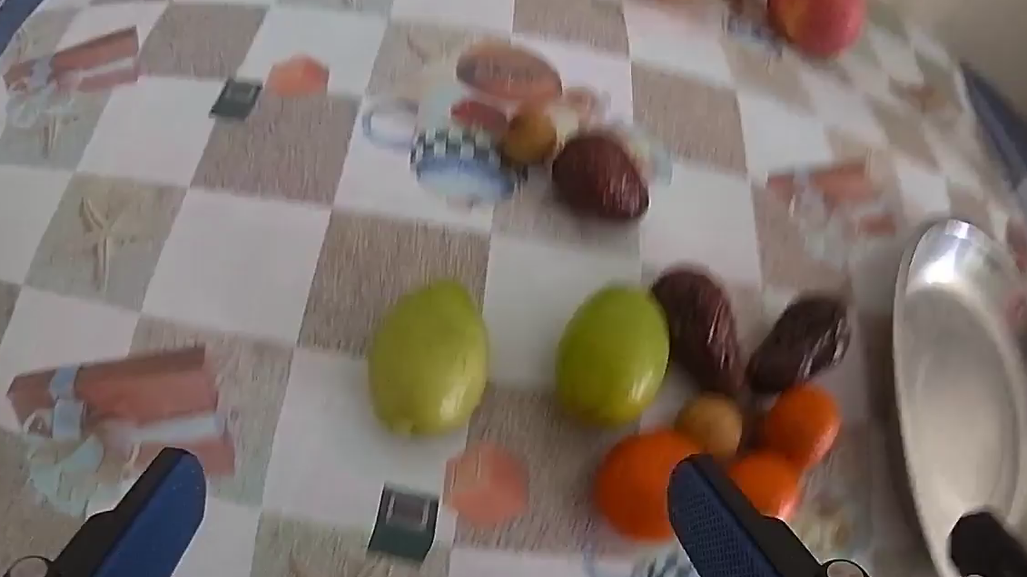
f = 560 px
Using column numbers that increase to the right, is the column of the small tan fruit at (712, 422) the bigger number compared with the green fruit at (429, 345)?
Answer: yes
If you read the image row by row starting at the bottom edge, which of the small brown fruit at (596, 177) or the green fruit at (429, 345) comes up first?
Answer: the green fruit
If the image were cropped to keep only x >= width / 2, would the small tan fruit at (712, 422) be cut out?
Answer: no
